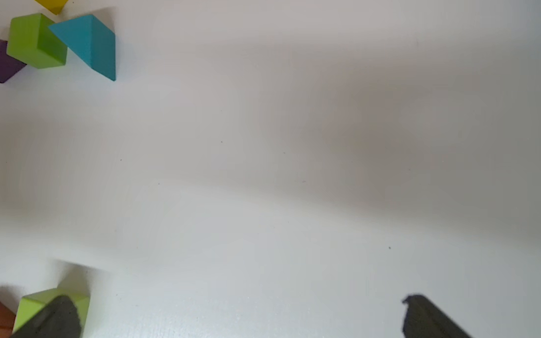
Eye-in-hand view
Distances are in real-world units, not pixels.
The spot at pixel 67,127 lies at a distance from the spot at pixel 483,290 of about eleven inches.
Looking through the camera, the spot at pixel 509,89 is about eight inches away.
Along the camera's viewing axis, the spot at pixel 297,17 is nine inches out.
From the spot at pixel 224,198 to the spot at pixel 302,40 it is five inches.
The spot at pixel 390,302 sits eight inches from the camera.
